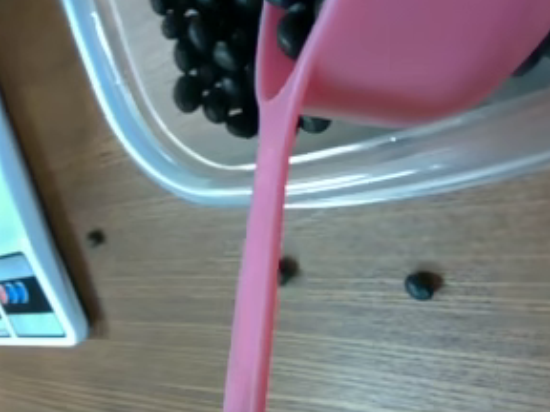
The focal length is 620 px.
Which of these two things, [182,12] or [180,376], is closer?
[182,12]

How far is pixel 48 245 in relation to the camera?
33.3 centimetres

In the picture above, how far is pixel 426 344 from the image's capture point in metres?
0.217

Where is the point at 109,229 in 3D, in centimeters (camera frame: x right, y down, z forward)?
(-8.5, 1.2, 31.4)

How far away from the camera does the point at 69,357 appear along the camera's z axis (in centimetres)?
38.3

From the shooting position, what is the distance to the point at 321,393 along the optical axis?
256mm

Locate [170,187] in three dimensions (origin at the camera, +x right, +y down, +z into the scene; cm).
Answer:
(-2.7, -0.5, 16.0)

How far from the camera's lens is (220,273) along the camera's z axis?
272mm

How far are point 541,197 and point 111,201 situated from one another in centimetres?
20.1

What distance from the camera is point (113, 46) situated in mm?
168

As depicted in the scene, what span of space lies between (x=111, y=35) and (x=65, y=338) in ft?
0.742

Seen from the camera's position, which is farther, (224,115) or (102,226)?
(102,226)

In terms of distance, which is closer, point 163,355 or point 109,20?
point 109,20

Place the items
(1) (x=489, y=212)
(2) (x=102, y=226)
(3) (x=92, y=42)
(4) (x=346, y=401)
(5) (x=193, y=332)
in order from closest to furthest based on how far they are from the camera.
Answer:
(3) (x=92, y=42) < (1) (x=489, y=212) < (4) (x=346, y=401) < (5) (x=193, y=332) < (2) (x=102, y=226)

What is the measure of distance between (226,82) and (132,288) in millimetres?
178

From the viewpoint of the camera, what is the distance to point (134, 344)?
1.088 feet

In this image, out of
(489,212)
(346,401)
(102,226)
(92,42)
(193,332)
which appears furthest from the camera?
(102,226)

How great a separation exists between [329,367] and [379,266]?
0.178ft

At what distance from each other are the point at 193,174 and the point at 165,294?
0.156 meters

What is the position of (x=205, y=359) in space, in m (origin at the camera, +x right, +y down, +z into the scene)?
(-0.034, 0.075, 0.297)

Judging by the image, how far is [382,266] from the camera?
21.9 cm

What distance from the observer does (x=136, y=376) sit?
341 millimetres

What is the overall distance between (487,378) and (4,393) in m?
0.401
